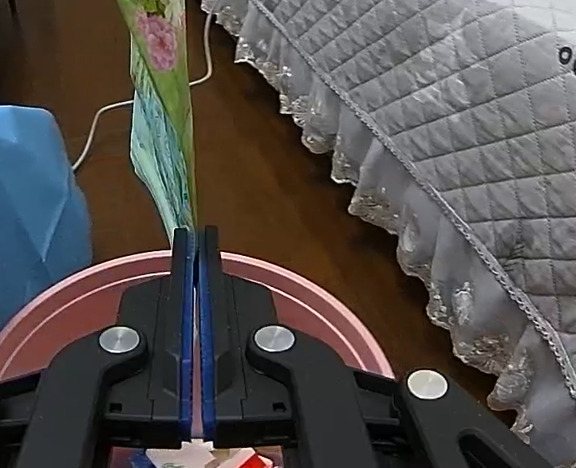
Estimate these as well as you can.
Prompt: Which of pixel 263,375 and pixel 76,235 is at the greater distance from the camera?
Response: Farther: pixel 76,235

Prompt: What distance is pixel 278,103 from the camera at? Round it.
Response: Its depth is about 98 cm.

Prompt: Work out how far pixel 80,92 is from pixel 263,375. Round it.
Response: That's roughly 106 cm.

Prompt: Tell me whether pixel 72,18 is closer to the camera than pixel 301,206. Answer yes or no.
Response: No.

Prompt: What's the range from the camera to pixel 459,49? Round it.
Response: It's roughly 42 cm from the lens.

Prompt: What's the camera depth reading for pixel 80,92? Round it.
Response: 98 cm, roughly.

